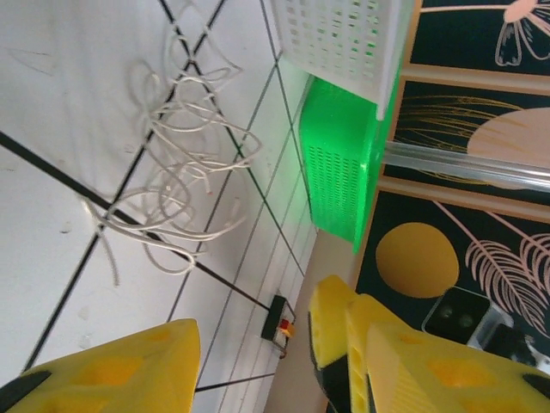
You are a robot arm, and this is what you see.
- Give the depth of the spot at pixel (318, 278) relative to the camera. In centimeters, please. Digits only.
= 79.3
- Camera distance of the spot at pixel (529, 286)? In centimeters, please. Digits only.
= 70.5
- Work out how far the spot at pixel (419, 276) is from the camera's viewpoint. In centimeters, please. Digits only.
= 75.8
- Could you estimate how far the spot at pixel (468, 211) is from the camera? In centimeters, please. Digits only.
= 79.3
- What's the camera depth reading for the spot at pixel (261, 230)? In centimeters, please. Digits only.
= 39.3
- Which one's nearer, the spot at pixel (455, 371) or the spot at pixel (282, 243)?
= spot at pixel (455, 371)
